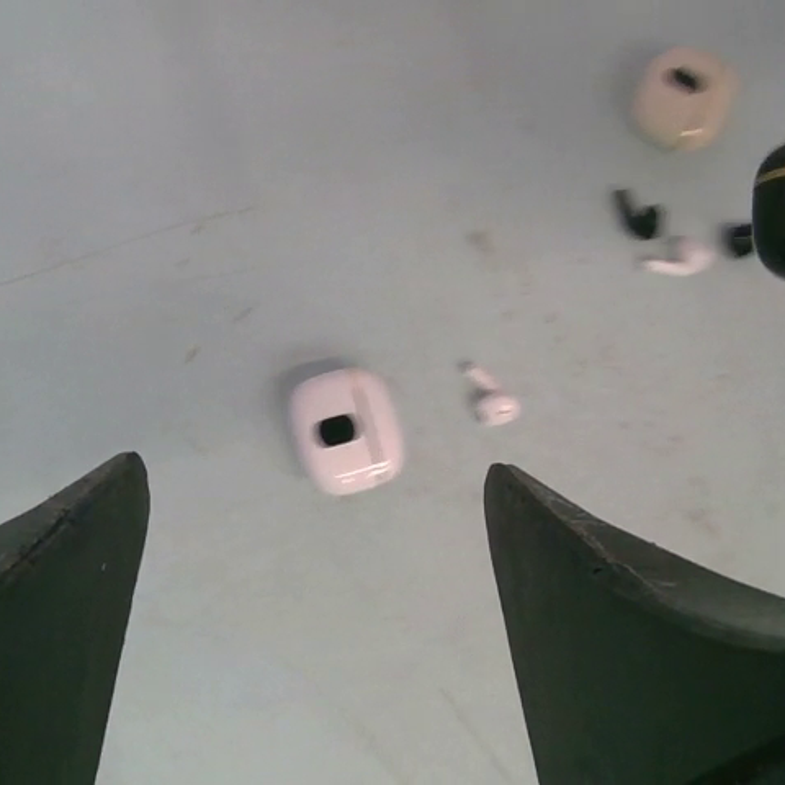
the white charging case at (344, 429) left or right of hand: Right.
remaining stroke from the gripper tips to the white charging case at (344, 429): 9.8 cm.
